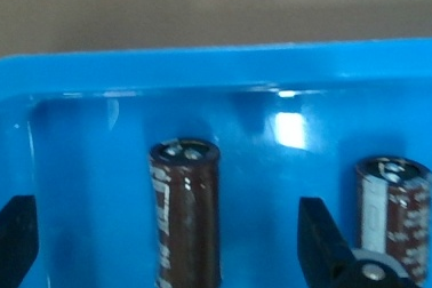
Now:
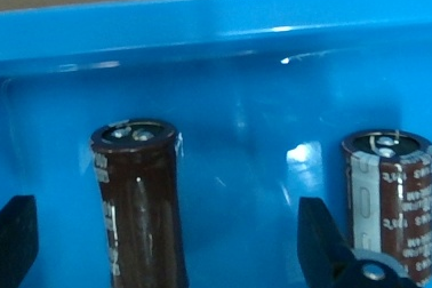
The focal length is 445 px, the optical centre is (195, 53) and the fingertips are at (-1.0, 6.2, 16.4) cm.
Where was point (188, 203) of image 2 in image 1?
[226, 212]
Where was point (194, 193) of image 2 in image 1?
[231, 203]
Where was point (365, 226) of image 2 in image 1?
[372, 237]
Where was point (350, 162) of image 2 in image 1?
[362, 184]
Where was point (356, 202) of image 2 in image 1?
[365, 217]
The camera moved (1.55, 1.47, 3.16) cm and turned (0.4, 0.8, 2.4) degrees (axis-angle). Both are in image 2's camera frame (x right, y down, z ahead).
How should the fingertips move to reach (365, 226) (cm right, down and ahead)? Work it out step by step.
Same point in image 1: (372, 237)
Lens distortion: small
Corrected for the turn = (372, 237) rotated by (-0.4, -0.8, -2.4) degrees = (373, 232)
Disparity in x = 373 - 365 = 8 px, too small to triangulate
Depth by eye ≈ 14.4 cm
Right of the camera = (x - centre x) × depth / focal length = (365 - 195) × 14.4 / 445 = 5.5 cm
Down from the camera = (y - centre y) × depth / focal length = (226 - 53) × 14.4 / 445 = 5.6 cm
From the fingertips = (right, down, depth) - fingertips = (5.5, 5.6, 14.4) - (-1.0, 6.2, 16.4) = (6.5, -0.6, -2.0) cm
Is that point where the fingertips would close? no
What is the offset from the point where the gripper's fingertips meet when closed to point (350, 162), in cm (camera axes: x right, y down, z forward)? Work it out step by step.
Same point in image 1: (362, 184)
Lens distortion: small
Corrected for the turn = (362, 184) rotated by (-0.4, -0.8, -2.4) degrees = (361, 180)
Disparity in y = 180 - 162 = 18 px
Pixels from centre = 180 - 53 = 127 px
Depth = (focal length × move down - pixels from centre × move ahead) / disparity = (445 × 1.47 - 127 × 3.16) / 18 = (654.15 - 401.32) / 18 = 252.83 / 18 = 14.0 cm
Right of the camera = (x - centre x) × depth / focal length = (350 - 195) × 14.0 / 445 = 4.9 cm
Down from the camera = (y - centre y) × depth / focal length = (162 - 53) × 14.0 / 445 = 3.4 cm
From the fingertips = (right, down, depth) - fingertips = (4.9, 3.4, 14.0) - (-1.0, 6.2, 16.4) = (5.9, -2.8, -2.4) cm
Is that point where the fingertips would close? no
